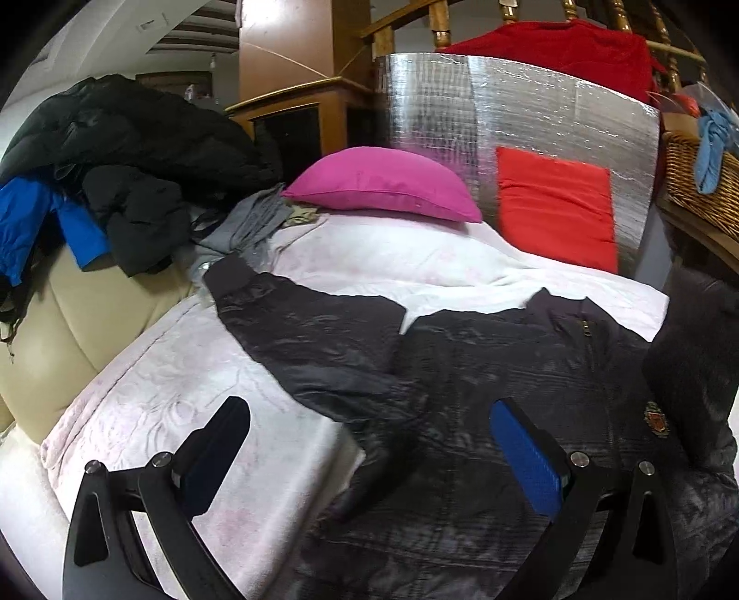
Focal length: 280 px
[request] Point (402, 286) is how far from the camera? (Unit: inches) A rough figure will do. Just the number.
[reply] 19
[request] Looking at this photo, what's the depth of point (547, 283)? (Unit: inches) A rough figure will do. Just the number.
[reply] 18
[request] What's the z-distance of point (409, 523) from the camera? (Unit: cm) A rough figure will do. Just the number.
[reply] 15
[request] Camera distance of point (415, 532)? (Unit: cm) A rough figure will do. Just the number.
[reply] 15
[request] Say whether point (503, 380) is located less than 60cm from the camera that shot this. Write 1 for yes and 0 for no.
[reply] 1
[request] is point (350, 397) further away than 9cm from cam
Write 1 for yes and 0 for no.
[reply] 1
